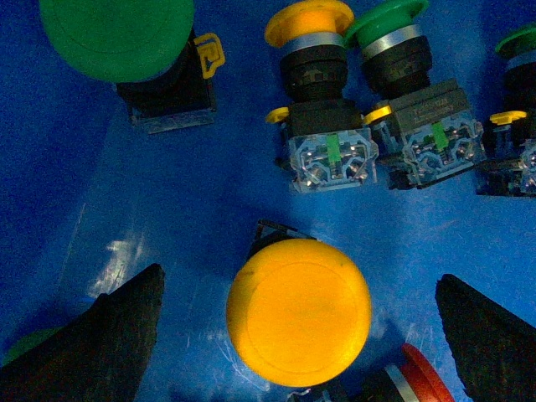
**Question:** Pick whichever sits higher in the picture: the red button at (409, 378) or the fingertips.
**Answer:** The fingertips

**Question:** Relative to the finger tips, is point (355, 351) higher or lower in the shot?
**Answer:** Lower

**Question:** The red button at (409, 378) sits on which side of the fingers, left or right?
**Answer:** Right

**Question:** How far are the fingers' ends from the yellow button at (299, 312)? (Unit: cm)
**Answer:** Roughly 2.1 cm

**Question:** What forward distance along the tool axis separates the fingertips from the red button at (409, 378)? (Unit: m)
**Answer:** Roughly 0.007 m

